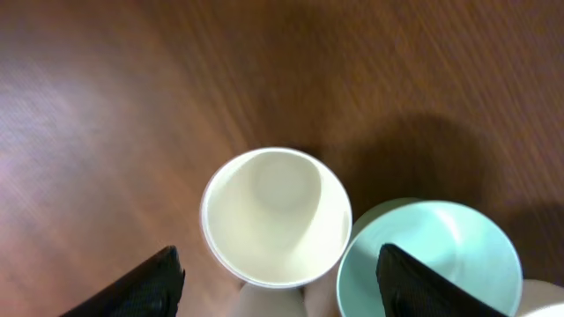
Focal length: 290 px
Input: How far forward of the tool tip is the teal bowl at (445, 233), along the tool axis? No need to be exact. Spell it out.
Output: four inches
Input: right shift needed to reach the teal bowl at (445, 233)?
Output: yes
